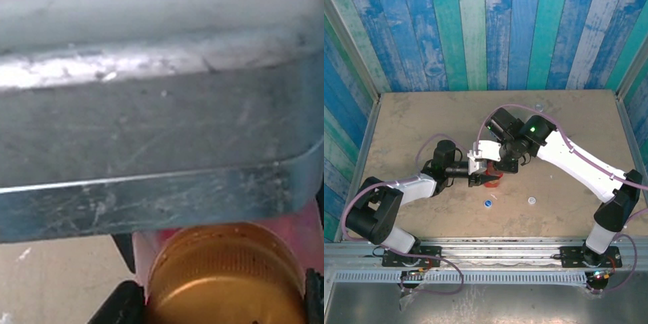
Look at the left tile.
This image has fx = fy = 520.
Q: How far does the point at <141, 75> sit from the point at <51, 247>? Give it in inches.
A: 11.1
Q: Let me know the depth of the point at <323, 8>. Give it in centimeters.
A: 4.1
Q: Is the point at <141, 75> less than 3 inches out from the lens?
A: yes
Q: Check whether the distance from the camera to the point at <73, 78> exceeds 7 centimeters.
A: no
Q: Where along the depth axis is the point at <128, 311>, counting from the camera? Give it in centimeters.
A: 7.9
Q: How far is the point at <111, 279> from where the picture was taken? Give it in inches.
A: 12.5
